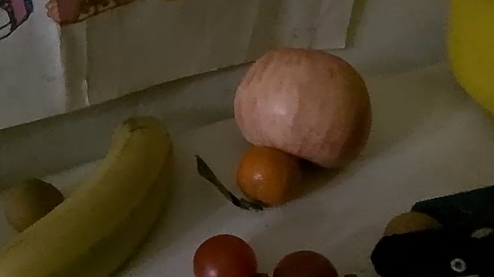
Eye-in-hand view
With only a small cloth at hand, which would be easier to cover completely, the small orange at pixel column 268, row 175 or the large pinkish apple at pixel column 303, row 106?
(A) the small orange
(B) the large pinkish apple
A
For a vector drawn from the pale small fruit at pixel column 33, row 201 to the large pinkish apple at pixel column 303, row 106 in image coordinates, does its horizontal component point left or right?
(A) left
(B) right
B
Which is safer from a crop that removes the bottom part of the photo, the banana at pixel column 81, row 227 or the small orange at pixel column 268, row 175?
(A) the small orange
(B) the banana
A
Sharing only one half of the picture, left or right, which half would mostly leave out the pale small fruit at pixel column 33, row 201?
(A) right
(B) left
A
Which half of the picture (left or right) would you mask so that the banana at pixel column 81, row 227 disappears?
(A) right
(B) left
B
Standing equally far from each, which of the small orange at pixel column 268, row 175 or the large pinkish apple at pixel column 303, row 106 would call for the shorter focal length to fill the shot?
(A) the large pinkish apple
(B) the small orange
A
